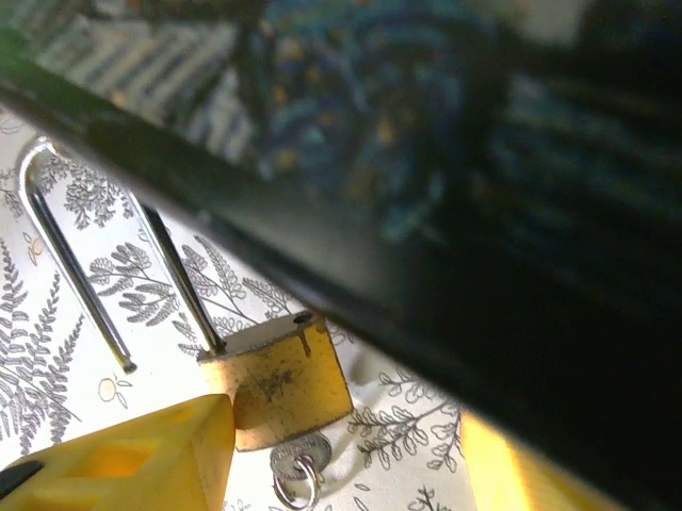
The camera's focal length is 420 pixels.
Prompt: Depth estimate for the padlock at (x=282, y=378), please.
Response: Approx. 3.6 inches.

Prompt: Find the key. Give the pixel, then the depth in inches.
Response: (x=292, y=463), 4.3 inches

